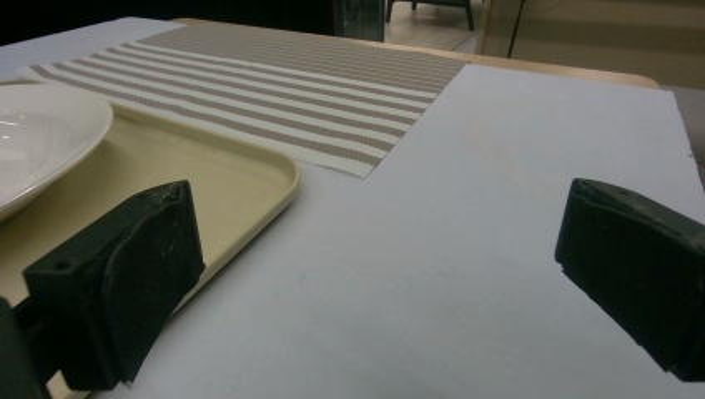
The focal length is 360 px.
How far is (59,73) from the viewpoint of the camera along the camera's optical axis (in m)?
0.415

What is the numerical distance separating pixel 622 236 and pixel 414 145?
0.210 m

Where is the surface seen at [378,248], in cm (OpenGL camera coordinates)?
(1.4, -2.6, -19.1)

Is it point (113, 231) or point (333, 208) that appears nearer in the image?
point (113, 231)

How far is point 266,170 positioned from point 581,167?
0.688 ft

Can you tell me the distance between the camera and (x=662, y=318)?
61mm

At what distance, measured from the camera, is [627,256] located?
0.065m

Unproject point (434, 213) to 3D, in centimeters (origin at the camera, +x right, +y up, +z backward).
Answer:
(4.8, -0.8, -21.0)

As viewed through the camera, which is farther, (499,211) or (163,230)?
(499,211)

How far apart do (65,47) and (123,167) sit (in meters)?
0.394

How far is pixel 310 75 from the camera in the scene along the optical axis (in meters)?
0.389

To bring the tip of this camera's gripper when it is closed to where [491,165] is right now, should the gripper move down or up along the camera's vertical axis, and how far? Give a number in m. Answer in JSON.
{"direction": "up", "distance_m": 0.030}

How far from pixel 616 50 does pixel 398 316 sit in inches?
59.44

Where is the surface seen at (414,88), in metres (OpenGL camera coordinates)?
(0.062, 0.108, -0.354)

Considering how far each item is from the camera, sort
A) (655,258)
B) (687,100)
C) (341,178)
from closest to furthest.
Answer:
(655,258) < (341,178) < (687,100)

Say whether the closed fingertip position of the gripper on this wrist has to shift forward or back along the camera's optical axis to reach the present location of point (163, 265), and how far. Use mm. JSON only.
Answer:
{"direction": "back", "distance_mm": 39}

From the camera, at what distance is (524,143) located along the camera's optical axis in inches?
10.45

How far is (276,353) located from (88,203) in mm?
165

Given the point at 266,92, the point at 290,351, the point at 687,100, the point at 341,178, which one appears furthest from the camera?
the point at 687,100

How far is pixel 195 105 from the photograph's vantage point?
0.338 metres

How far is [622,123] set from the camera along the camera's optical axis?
11.21 inches

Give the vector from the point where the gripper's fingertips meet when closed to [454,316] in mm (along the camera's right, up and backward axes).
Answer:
(36, -44, -44)

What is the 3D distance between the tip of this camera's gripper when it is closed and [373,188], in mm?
120

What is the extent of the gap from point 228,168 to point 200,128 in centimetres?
5.0

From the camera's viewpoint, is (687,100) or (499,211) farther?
(687,100)

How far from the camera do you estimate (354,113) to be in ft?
1.032

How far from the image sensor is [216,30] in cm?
55.0
